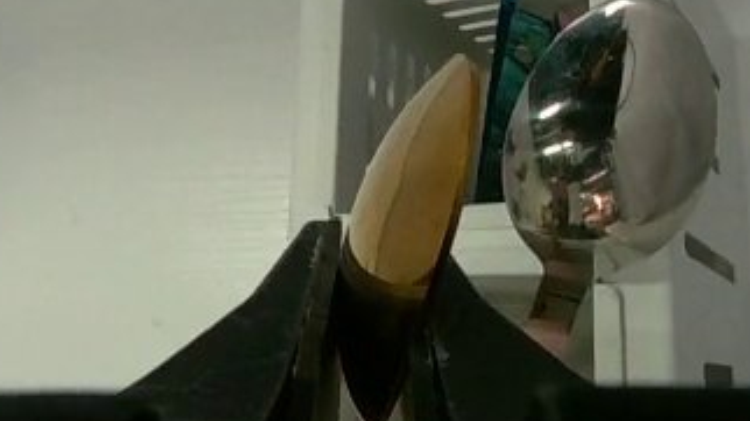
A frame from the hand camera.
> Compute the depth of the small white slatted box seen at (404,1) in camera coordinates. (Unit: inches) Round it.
Looks like 12 in.
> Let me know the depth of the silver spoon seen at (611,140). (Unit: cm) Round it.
Approximately 19 cm.
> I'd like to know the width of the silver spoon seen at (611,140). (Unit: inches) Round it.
That'd be about 2 in.
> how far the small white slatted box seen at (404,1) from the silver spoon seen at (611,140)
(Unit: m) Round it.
The distance is about 0.12 m.
